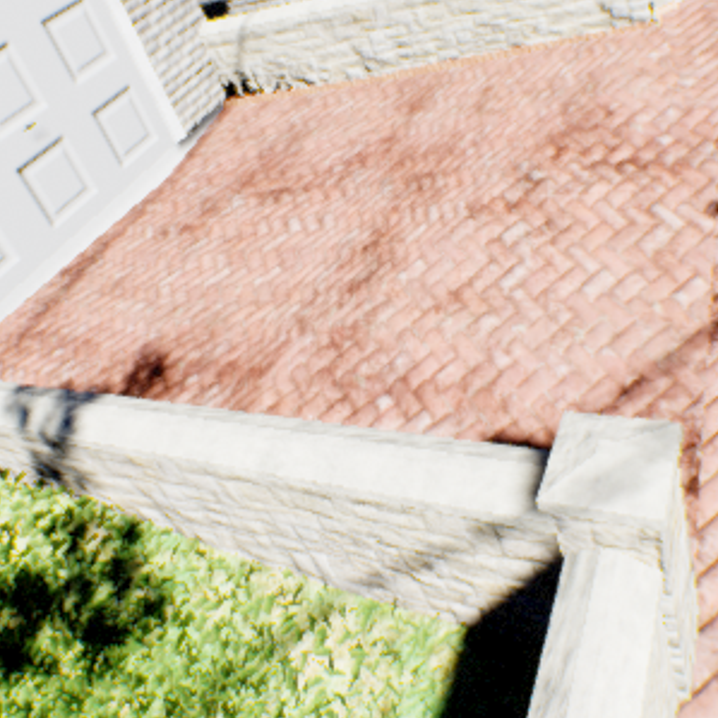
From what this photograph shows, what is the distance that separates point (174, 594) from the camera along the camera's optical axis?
4.76 meters

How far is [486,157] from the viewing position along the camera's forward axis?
609cm

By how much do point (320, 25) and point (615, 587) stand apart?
21.3 feet

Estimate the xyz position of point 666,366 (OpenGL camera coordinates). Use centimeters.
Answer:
(179, -2, -454)

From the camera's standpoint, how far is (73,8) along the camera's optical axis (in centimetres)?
696

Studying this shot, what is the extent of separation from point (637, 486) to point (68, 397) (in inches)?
136

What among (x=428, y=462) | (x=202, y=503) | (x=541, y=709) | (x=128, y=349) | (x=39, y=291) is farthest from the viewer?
(x=39, y=291)

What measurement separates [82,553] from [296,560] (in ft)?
4.88

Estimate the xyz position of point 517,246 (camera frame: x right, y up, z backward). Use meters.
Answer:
(1.11, 0.81, -5.37)

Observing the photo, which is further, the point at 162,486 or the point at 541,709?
the point at 162,486

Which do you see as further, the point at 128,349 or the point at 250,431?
the point at 128,349

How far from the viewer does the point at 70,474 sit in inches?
200

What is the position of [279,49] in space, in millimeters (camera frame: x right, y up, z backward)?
(-868, 3395, -8054)

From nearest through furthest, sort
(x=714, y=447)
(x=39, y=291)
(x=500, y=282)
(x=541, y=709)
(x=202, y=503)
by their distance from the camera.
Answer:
1. (x=541, y=709)
2. (x=714, y=447)
3. (x=202, y=503)
4. (x=500, y=282)
5. (x=39, y=291)

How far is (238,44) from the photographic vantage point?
8219 millimetres

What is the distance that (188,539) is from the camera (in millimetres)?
4970

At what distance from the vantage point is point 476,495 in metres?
3.32

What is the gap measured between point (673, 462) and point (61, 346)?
16.5 feet

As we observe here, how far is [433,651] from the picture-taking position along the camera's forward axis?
4.15m

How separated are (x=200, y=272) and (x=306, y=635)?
133 inches

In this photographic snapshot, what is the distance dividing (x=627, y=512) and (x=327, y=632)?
2164mm

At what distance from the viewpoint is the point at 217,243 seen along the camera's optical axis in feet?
22.6

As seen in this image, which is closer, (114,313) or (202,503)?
(202,503)
